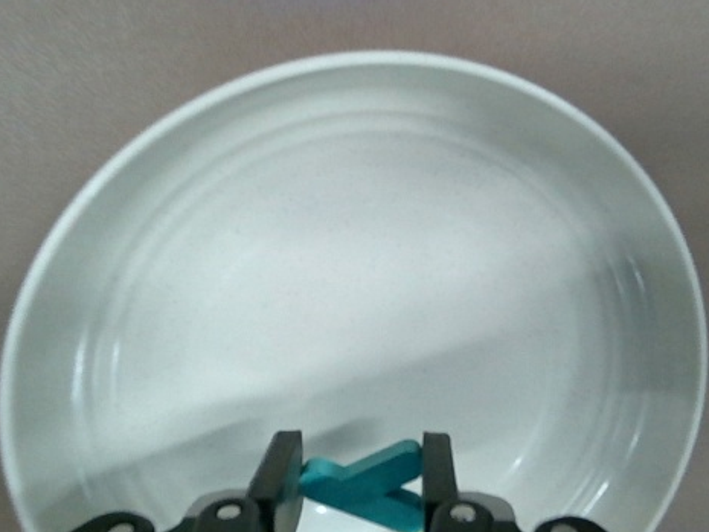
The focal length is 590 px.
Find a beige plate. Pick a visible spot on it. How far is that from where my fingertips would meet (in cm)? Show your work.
Where the fingertips would meet: pixel (364, 470), depth: about 16.4 cm
Beige plate: pixel (356, 63), depth: about 13.8 cm
Forward = object depth - fingertip depth = 13.8 - 16.4 = -2.6 cm
Right of the fingertips: about 0.0 cm
Down from the fingertips: about -10.5 cm
Total distance = sqrt(forward^2 + right^2 + down^2) = sqrt((-2.6)^2 + 0.0^2 + (-10.5)^2) = 10.8 cm
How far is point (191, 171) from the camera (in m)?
0.150
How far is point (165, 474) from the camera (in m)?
0.175
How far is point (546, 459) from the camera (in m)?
0.200
